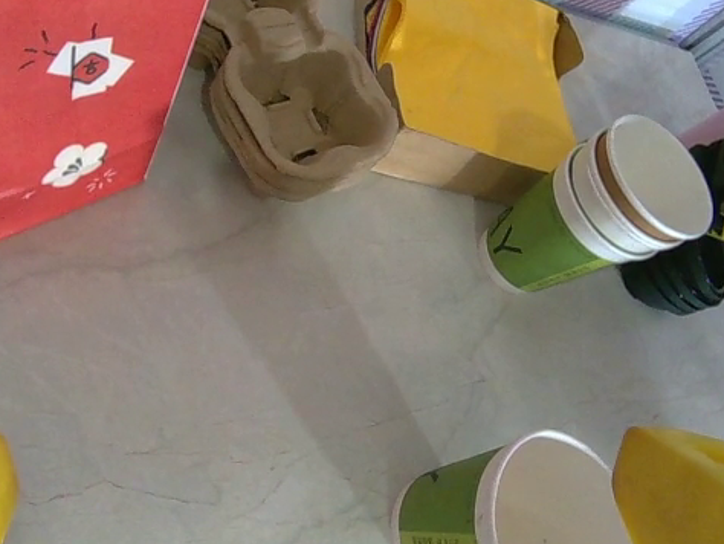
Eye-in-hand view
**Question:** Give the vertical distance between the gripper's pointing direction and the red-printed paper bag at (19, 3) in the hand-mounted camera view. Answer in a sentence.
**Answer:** That's 55mm up, gripper frame.

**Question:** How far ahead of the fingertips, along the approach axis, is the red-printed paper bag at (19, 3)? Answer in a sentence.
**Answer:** The red-printed paper bag at (19, 3) is 145mm ahead.

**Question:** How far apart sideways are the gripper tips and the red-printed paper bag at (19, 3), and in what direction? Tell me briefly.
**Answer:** Probably 97mm left.

